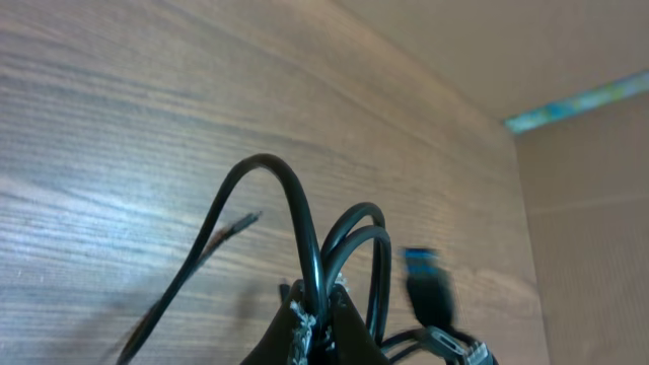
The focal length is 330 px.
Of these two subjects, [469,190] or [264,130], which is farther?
[469,190]

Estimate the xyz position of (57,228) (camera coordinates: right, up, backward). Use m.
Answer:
(-0.199, -0.034, -0.241)

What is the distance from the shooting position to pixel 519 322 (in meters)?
0.625

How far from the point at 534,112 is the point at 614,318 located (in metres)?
0.450

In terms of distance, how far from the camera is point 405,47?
599mm

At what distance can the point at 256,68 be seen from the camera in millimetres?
389

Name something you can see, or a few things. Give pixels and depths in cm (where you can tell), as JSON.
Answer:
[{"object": "tan panel", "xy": [587, 223], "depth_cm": 66.7}, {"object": "blue plug", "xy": [426, 279]}]

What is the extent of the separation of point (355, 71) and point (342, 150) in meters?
0.141

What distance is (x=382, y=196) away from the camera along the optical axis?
472 mm

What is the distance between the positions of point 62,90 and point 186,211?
13.7cm

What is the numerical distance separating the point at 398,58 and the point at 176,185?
1.473ft

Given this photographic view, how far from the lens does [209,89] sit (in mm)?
345

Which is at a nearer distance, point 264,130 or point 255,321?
point 255,321

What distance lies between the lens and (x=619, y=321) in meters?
0.594

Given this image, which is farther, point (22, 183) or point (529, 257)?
point (529, 257)

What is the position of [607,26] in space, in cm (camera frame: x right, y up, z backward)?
(46.0, 25.4, -53.2)

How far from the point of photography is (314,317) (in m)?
0.075

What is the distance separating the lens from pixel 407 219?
493 millimetres
